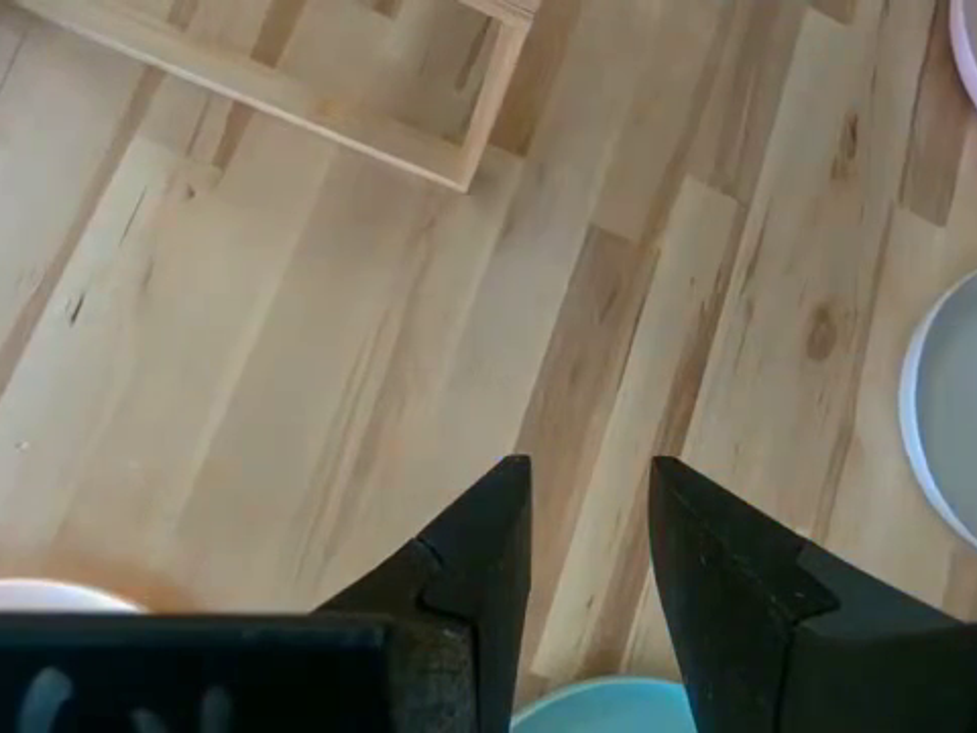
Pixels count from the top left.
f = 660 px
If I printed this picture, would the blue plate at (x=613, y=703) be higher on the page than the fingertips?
No
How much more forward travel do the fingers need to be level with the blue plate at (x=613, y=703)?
15.1 centimetres
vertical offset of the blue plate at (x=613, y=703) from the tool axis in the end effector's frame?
Down 20.8 centimetres
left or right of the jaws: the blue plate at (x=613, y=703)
Right
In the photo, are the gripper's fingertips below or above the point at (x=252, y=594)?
Above
